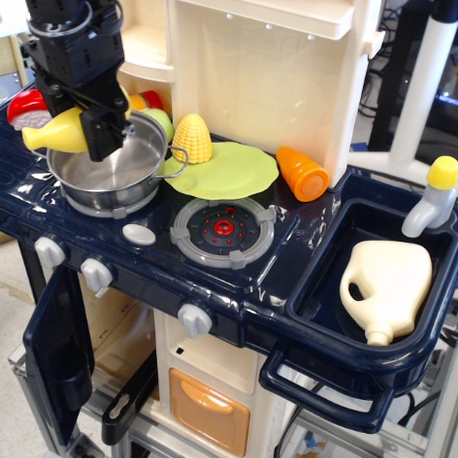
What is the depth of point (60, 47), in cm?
36.8
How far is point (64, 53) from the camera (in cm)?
37.1
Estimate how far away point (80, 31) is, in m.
0.361
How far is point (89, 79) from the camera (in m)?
0.398
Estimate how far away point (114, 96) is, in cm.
39.2
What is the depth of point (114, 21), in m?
0.385
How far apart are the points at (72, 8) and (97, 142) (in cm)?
9.6
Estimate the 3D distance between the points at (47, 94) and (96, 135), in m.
0.052
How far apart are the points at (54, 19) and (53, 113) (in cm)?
9.3
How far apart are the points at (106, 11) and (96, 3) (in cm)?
1.0
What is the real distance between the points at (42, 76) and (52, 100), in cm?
1.8
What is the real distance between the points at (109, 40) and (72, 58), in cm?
3.1
